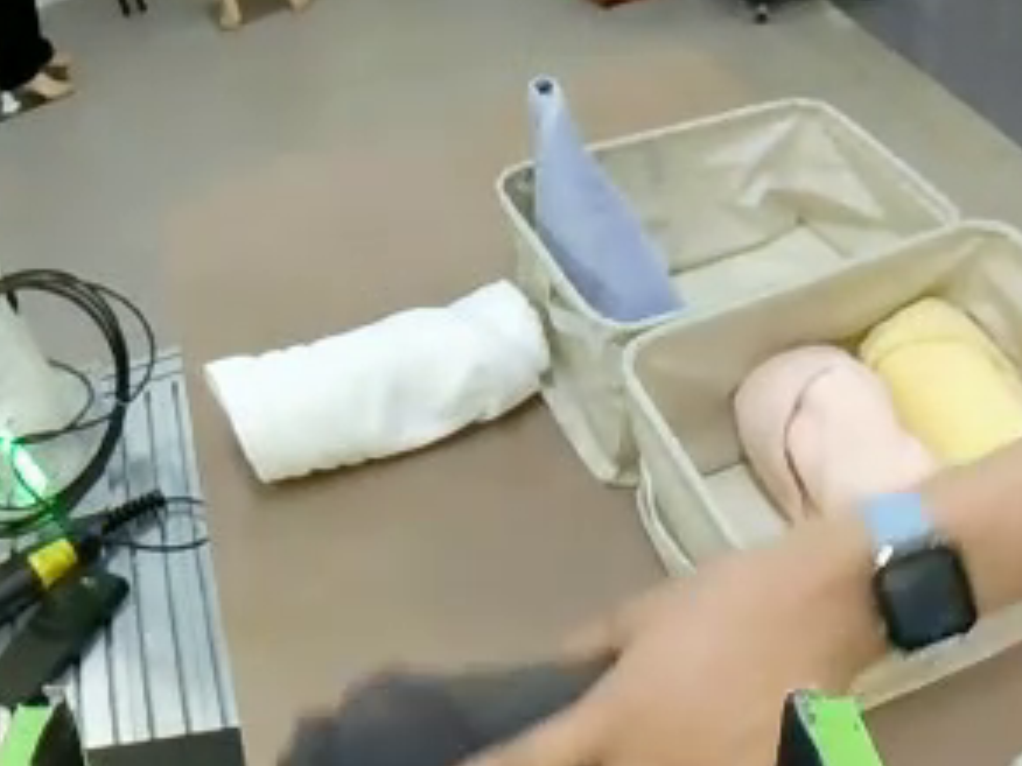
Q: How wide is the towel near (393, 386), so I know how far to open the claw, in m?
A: 0.092 metres
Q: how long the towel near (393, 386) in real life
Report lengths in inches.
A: 9.0 inches
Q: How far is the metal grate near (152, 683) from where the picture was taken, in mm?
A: 976 millimetres
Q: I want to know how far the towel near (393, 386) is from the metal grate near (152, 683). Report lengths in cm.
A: 32.6 centimetres
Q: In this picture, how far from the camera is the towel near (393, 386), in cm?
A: 88.4 centimetres
